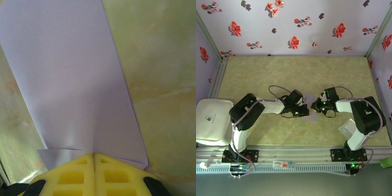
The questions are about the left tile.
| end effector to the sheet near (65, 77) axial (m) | 0.016 |
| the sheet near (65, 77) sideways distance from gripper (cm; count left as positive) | +1.6 |
